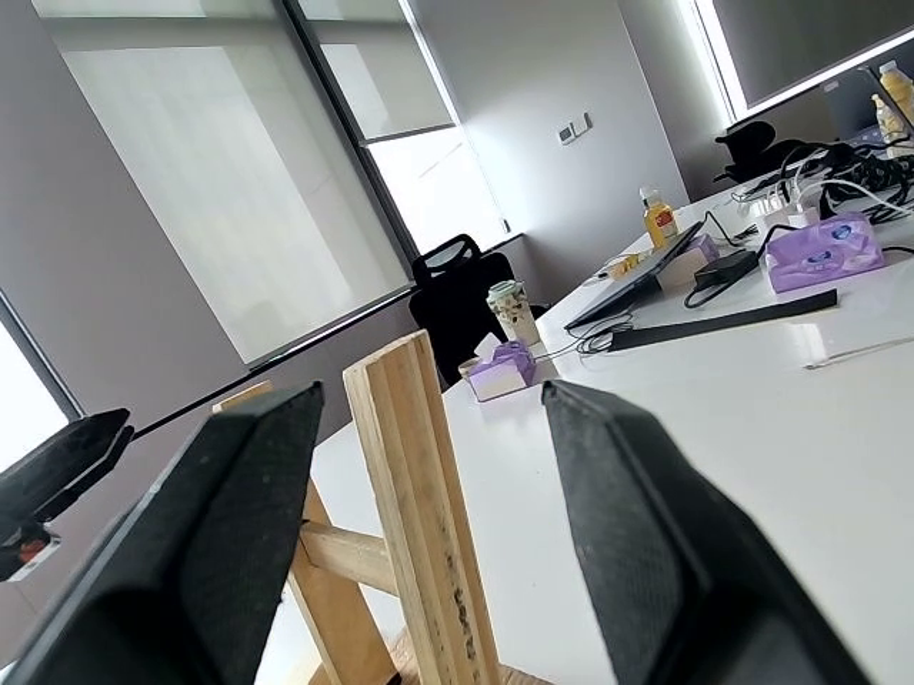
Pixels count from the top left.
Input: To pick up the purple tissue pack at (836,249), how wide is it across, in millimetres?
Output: 80
